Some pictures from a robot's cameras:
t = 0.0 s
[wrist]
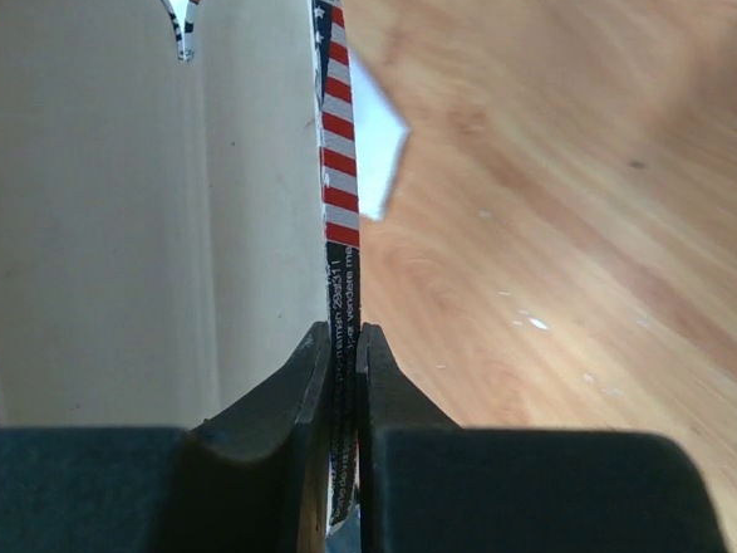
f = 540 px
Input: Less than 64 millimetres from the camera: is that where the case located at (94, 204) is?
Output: no
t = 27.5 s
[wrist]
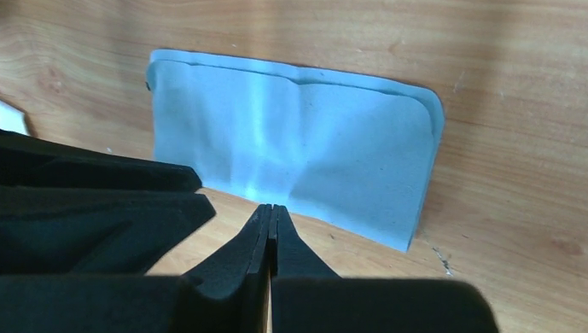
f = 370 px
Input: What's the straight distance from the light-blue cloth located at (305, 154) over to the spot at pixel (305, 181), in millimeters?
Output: 13
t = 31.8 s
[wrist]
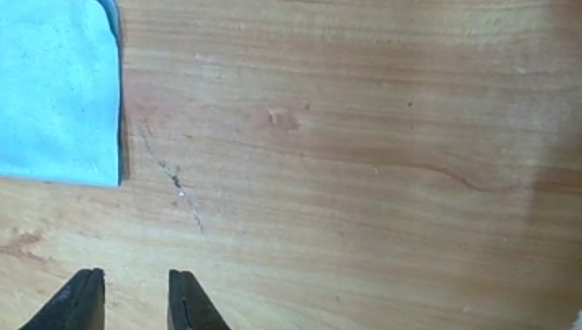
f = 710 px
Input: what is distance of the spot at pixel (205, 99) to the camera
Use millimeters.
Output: 224
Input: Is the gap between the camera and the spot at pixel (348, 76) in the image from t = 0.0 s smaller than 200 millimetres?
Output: yes
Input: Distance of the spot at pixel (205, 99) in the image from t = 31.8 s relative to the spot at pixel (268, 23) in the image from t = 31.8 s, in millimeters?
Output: 31
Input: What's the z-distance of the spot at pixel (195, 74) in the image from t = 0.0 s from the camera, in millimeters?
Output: 160
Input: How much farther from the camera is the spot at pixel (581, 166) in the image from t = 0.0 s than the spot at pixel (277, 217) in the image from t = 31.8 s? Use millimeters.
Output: 42
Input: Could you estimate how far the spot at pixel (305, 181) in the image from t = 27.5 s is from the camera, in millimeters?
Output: 166
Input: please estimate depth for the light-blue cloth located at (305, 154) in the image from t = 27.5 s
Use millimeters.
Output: 161
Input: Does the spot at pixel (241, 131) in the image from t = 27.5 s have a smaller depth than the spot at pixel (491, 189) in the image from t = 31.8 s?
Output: yes
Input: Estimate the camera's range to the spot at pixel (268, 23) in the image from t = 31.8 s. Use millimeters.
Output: 215
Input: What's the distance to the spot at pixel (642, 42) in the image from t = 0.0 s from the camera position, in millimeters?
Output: 245
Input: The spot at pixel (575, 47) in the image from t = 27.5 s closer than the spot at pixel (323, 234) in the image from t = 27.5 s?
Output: yes
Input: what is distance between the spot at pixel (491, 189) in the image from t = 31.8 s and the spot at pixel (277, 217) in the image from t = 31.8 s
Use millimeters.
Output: 63
